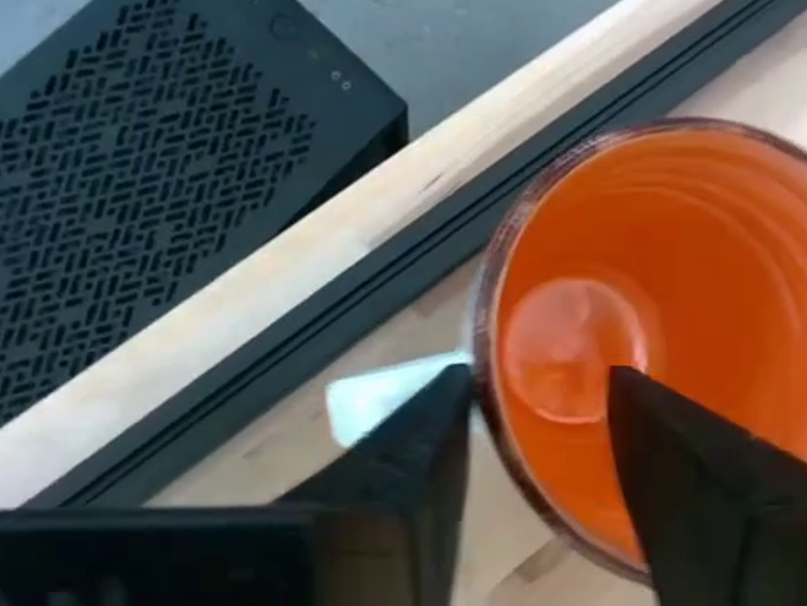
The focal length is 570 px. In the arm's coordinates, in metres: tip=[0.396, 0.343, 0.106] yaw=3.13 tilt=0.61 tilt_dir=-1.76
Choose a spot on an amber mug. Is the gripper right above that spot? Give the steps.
Amber mug: pixel (691, 262)
Spot straight below the gripper: (514, 403)
Error right in the image ~ 0.037 m
Error up in the image ~ 0.029 m
Image right, in the arm's axes = (cos(yaw), sin(yaw)) = (cos(3.13), sin(3.13)) = (-1.000, 0.012)
Image up, in the arm's axes = (-sin(yaw), cos(yaw)) = (-0.012, -1.000)
Move = error right * image right + error up * image up = 0.037 * (-1.000, 0.012) + 0.029 * (-0.012, -1.000) = (-0.037, -0.029) m
Goal = tip + move = (0.396, 0.343) + (-0.037, -0.029) = (0.359, 0.314) m
Distance to move = sqrt((-0.037)**2 + (-0.029)**2) = 0.047 m
Lined up (within 0.02 m)? 0.047 >= 0.02, so no
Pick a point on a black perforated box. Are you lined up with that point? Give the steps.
Black perforated box: pixel (189, 117)
Spot straight below the gripper: (514, 403)
Error right in the image ~ -0.211 m
Error up in the image ~ 0.241 m
Image right, in the arm's axes = (cos(yaw), sin(yaw)) = (cos(3.13), sin(3.13)) = (-1.000, 0.012)
Image up, in the arm's axes = (-sin(yaw), cos(yaw)) = (-0.012, -1.000)
Move = error right * image right + error up * image up = -0.211 * (-1.000, 0.012) + 0.241 * (-0.012, -1.000) = (0.208, -0.244) m
Goal = tip + move = (0.396, 0.343) + (0.208, -0.244) = (0.604, 0.099) m
Distance to move = sqrt(0.208**2 + (-0.244)**2) = 0.321 m
Lined up (within 0.02 m)? 0.321 >= 0.02, so no
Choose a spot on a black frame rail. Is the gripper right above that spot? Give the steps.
Black frame rail: pixel (253, 378)
Spot straight below the gripper: (514, 403)
Error right in the image ~ -0.077 m
Error up in the image ~ 0.011 m
Image right, in the arm's axes = (cos(yaw), sin(yaw)) = (cos(3.13), sin(3.13)) = (-1.000, 0.012)
Image up, in the arm's axes = (-sin(yaw), cos(yaw)) = (-0.012, -1.000)
Move = error right * image right + error up * image up = -0.077 * (-1.000, 0.012) + 0.011 * (-0.012, -1.000) = (0.077, -0.012) m
Goal = tip + move = (0.396, 0.343) + (0.077, -0.012) = (0.473, 0.331) m
Distance to move = sqrt(0.077**2 + (-0.012)**2) = 0.078 m
Lined up (within 0.02 m)? 0.078 >= 0.02, so no
